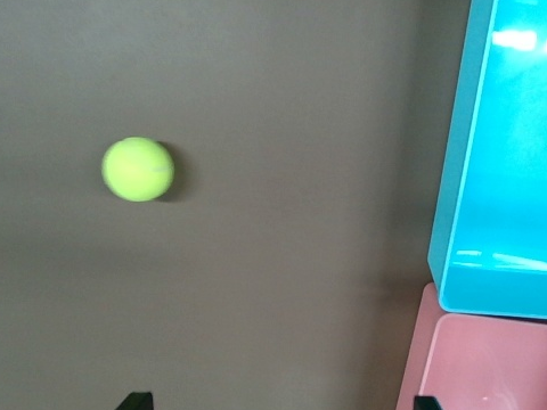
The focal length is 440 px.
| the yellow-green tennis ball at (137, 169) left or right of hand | left |
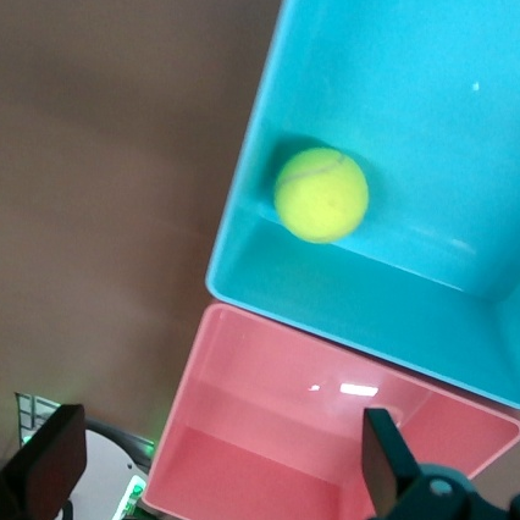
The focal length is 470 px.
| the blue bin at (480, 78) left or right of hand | right |
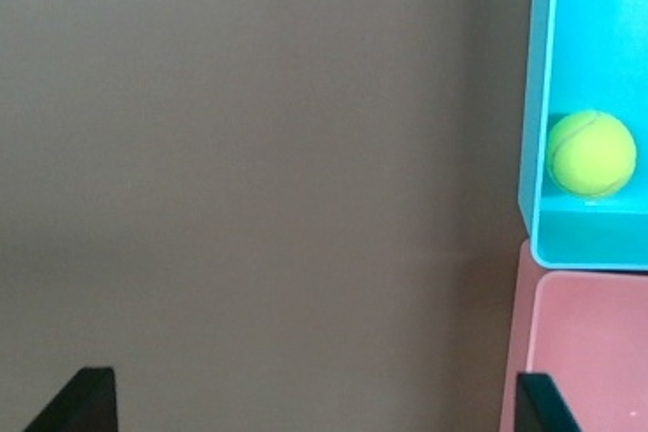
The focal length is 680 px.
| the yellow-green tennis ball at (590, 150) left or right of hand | right |
